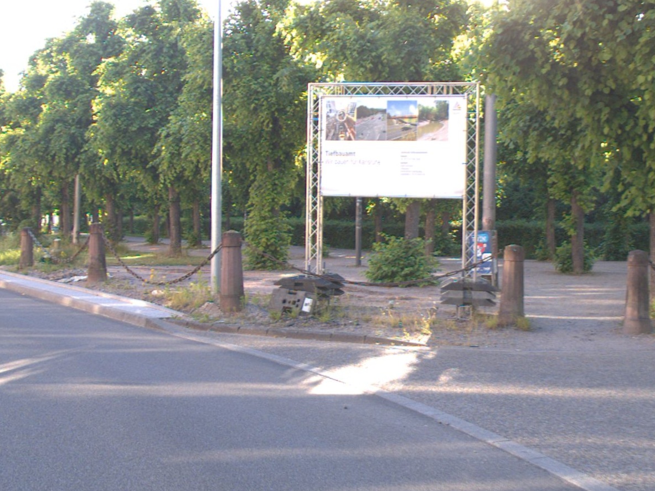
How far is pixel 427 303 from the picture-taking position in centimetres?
1597

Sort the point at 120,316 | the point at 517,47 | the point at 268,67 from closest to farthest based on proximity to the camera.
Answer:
the point at 517,47
the point at 120,316
the point at 268,67

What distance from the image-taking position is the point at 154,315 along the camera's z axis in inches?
556

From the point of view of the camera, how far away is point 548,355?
10.6 m

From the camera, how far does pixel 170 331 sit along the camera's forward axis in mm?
13220

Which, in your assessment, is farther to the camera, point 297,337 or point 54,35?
point 54,35

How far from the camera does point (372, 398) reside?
26.5 feet

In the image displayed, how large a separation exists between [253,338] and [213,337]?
0.57 metres

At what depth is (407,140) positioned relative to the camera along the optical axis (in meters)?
14.1

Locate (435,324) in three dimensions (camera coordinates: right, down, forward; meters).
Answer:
(1.58, 1.10, 13.05)

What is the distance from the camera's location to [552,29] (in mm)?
13694

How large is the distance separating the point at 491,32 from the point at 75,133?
81.5ft

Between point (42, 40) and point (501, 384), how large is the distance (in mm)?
39297

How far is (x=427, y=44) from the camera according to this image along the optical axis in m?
19.7

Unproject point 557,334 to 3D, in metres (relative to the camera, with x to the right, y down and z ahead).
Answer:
(3.27, 1.21, 12.50)

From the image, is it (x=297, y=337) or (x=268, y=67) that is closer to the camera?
(x=297, y=337)

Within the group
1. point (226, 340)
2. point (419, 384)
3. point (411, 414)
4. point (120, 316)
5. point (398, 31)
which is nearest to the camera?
point (411, 414)

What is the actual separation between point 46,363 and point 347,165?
576 cm

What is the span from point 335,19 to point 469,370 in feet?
33.4

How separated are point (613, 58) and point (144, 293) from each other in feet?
30.9

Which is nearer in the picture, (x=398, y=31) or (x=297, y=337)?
(x=297, y=337)

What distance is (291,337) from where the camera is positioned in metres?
12.3

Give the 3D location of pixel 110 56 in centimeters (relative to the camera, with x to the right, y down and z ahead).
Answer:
(-890, -742, 3759)
